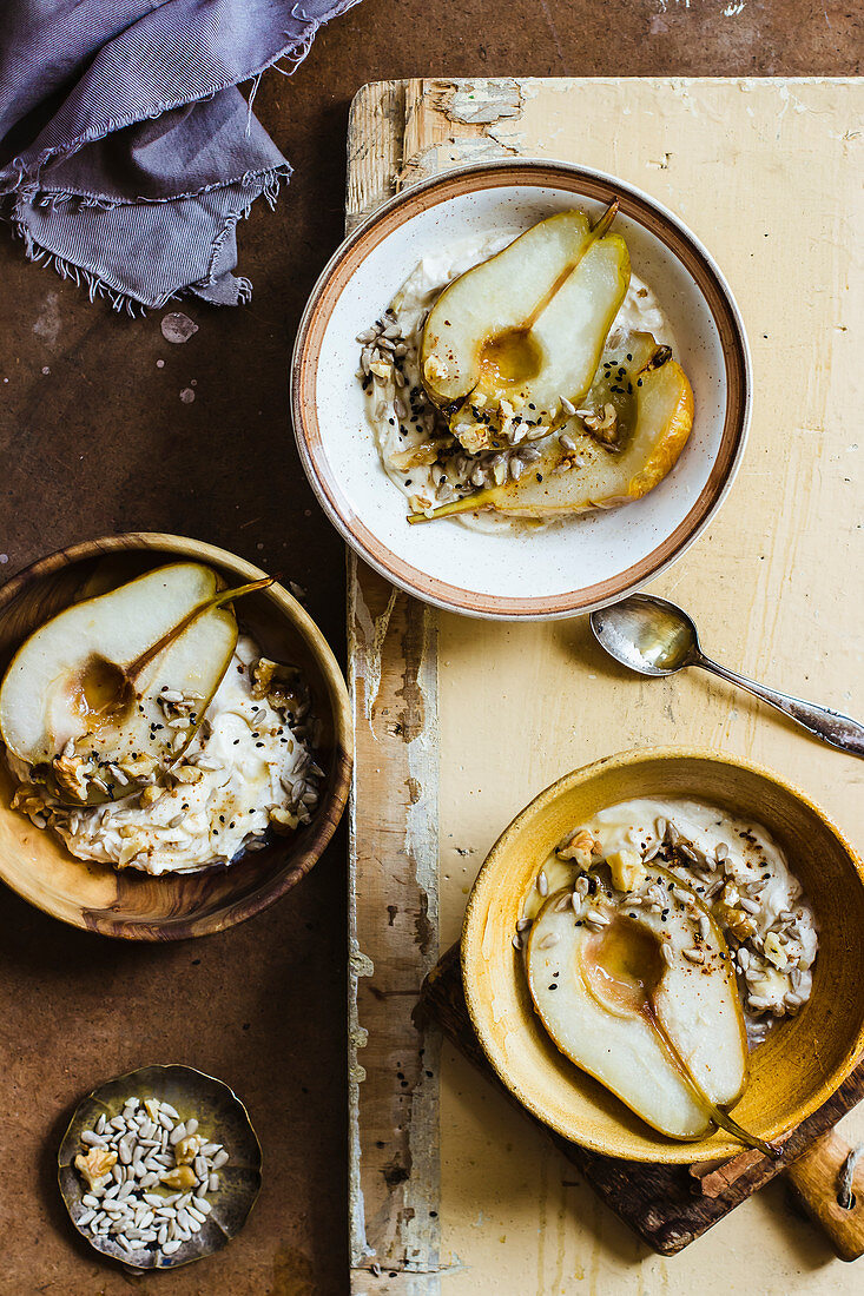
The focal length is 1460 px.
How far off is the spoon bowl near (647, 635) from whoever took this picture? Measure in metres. 0.542 m.
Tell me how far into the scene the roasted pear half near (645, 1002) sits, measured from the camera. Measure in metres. 0.495 m.
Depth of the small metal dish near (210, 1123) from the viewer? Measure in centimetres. 57.5 cm.
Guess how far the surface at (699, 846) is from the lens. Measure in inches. 20.1 in.
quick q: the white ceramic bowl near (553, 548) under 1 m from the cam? Yes.
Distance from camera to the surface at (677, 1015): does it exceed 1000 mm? No.
